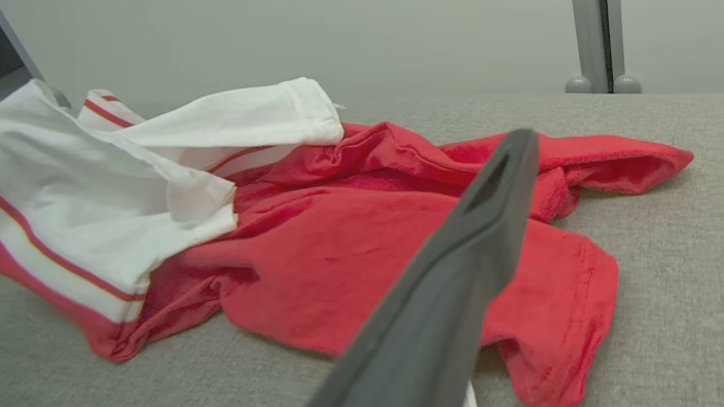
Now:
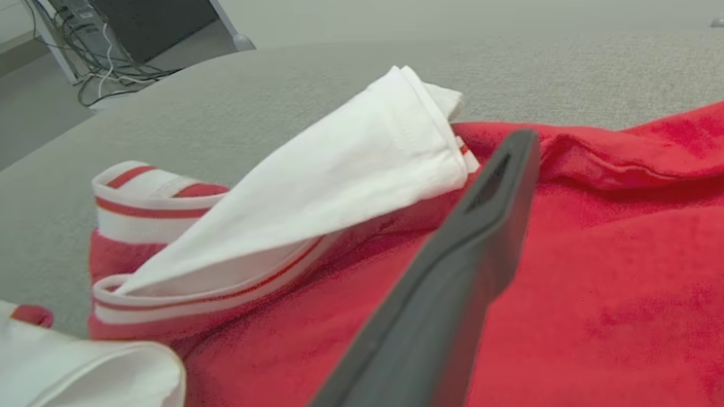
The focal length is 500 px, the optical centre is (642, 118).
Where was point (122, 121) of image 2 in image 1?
out of view
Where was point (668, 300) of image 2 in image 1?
hidden
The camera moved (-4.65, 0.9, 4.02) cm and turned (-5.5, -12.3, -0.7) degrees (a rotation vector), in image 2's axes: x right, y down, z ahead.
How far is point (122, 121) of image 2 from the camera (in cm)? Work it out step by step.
Match in image 1: out of view, so can't triangulate
Depth ≈ 42.2 cm
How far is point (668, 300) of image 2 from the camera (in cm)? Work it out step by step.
Match in image 1: hidden, so can't triangulate
Depth ≈ 16.7 cm
